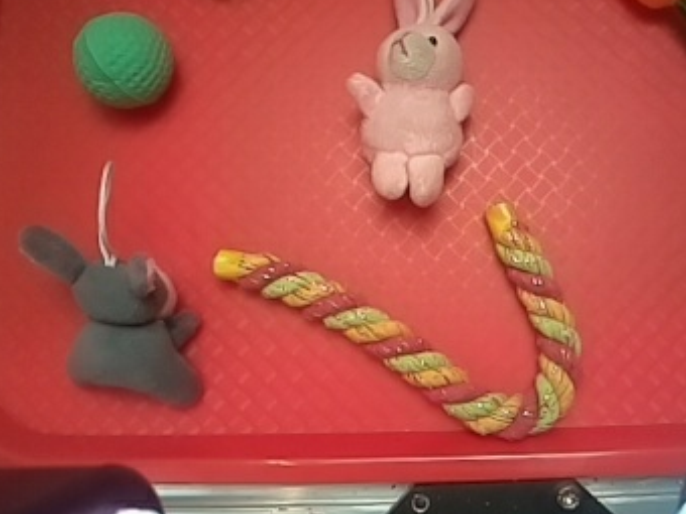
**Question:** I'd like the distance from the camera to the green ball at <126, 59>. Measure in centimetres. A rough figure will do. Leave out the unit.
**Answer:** 29

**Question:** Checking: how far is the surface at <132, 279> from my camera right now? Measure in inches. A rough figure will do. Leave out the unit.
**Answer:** 10

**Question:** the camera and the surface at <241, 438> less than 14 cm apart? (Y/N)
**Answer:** N

